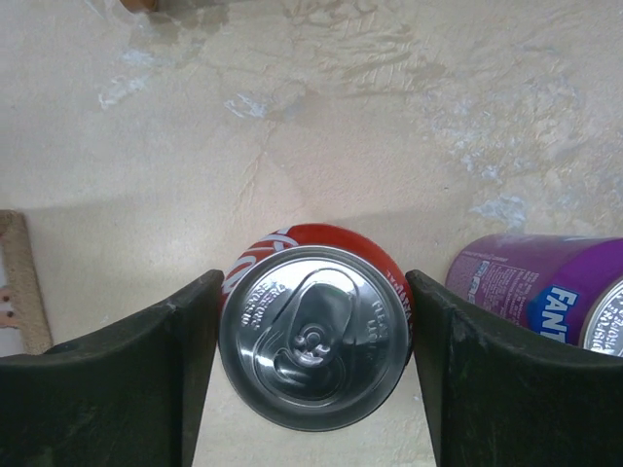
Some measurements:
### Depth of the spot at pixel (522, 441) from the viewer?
69 millimetres or so.

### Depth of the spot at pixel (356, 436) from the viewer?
226 millimetres or so.

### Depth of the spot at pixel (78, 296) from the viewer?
226 millimetres or so.

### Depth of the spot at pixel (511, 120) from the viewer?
218 millimetres or so.

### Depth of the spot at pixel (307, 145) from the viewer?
221 millimetres or so.

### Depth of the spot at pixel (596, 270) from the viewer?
116 millimetres or so.

